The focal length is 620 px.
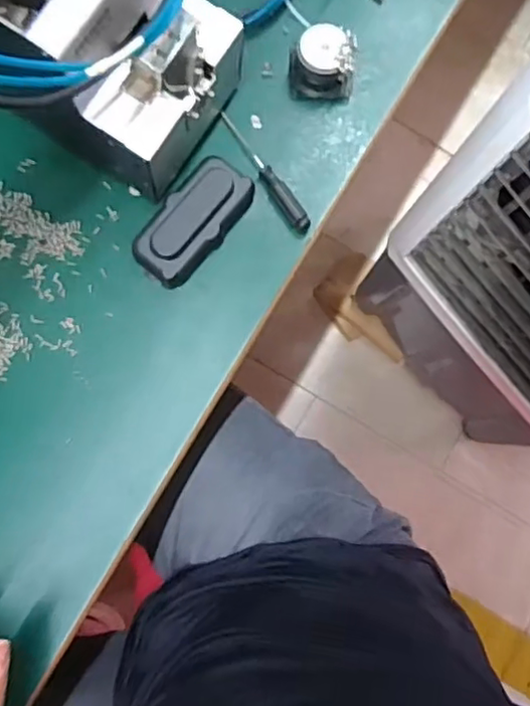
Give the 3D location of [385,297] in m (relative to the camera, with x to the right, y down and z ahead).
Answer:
(0.230, -0.106, 1.189)

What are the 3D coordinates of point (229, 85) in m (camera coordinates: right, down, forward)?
(-0.029, -0.221, 0.529)

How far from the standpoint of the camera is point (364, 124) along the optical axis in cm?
53.8

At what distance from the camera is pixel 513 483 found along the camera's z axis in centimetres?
122.2

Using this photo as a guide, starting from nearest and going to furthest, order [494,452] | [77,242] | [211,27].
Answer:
[211,27]
[77,242]
[494,452]

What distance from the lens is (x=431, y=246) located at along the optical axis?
2.568 feet

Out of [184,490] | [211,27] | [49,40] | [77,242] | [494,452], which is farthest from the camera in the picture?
[494,452]

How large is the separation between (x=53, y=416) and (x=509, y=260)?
1.671 feet

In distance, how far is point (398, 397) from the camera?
1.225 meters

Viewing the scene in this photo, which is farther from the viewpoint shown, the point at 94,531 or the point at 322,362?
the point at 322,362

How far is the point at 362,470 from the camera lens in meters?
1.243

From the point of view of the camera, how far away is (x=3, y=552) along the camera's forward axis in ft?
1.515

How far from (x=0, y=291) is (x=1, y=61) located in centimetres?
19.1

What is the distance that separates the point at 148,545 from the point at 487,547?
0.847 m

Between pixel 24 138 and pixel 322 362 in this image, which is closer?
pixel 24 138

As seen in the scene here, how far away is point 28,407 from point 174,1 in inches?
12.01

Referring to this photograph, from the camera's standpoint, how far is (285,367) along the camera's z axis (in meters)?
1.234

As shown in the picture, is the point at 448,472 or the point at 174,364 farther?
the point at 448,472

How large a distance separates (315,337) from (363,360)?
10.7 cm

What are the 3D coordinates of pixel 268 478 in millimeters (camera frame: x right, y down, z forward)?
(3, 116, 569)

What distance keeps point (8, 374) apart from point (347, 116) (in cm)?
35.1

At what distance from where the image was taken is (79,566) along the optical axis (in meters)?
0.470

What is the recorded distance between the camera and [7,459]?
478 mm
